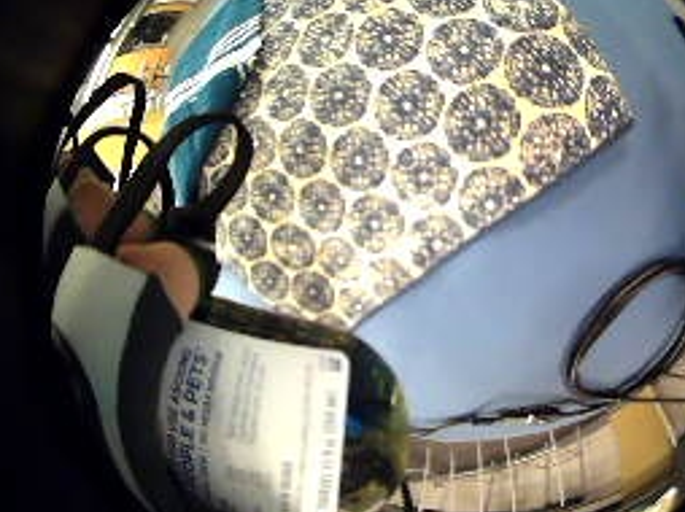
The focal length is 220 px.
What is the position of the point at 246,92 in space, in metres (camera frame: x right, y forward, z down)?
(-0.132, 0.210, -0.193)

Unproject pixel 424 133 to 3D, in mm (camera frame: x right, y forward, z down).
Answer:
(63, 150, -99)

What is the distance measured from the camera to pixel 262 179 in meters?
0.23

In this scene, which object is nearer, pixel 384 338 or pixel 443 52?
pixel 443 52

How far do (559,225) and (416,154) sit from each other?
142 millimetres

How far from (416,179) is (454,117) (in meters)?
0.06

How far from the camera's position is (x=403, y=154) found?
0.17m

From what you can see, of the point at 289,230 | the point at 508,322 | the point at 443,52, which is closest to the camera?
the point at 443,52

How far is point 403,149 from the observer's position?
16.4 cm

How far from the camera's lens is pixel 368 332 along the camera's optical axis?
24.8cm

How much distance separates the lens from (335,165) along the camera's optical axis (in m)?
0.19

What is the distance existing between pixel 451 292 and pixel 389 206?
0.327 feet

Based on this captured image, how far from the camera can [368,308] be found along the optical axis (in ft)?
0.76

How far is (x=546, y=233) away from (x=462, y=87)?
143 millimetres

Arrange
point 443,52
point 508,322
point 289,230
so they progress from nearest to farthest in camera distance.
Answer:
point 443,52 < point 508,322 < point 289,230

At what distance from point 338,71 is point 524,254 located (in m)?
0.24

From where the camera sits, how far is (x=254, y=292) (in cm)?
29.4

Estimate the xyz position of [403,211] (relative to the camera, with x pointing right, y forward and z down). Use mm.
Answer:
(52, 183, -38)

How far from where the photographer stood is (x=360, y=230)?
0.671 ft

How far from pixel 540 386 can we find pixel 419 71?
0.38 metres

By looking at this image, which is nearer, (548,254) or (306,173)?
(548,254)

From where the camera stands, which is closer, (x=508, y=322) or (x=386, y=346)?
(x=508, y=322)

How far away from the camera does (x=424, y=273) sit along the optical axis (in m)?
0.19
